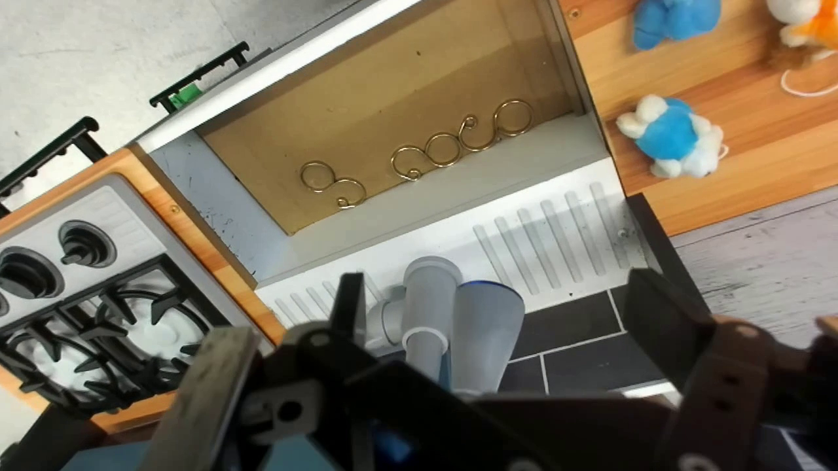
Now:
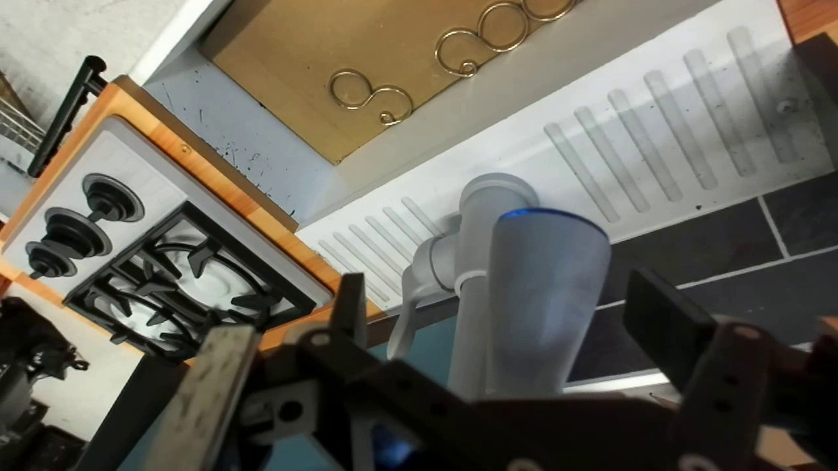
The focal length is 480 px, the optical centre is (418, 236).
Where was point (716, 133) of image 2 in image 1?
[583, 245]
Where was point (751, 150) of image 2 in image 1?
[603, 258]
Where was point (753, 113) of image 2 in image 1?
[604, 235]
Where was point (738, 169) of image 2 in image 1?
[595, 270]
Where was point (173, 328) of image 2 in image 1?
[100, 377]
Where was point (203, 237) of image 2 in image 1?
[170, 286]
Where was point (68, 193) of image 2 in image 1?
[38, 235]
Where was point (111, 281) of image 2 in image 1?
[48, 324]
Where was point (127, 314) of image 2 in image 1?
[55, 359]
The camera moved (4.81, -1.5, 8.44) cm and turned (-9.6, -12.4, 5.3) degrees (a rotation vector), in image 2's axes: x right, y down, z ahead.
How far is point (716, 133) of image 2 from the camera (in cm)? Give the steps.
In image 1: (583, 245)
Lens distortion: small
With the camera's turn undone = (583, 245) rotated by (9.6, 12.4, -5.3) degrees = (710, 138)
Shift in x = 710 - 716 = -6 px, too small to triangulate
Estimated depth: about 24.0 cm
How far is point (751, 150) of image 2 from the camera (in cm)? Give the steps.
In image 1: (603, 258)
Lens distortion: small
With the camera's turn undone = (603, 258) rotated by (9.6, 12.4, -5.3) degrees = (736, 150)
Shift in x = 736 - 751 = -15 px
Pixels from centre = 736 - 418 = 318 px
Depth = (focal length * move right - pixels from centre * move ahead) / shift = (480 * 4.81 - 318 * 8.44) / (-15) = (2308.8 - 2683.92) / (-15) = -375.12 / (-15) = 25.0 cm
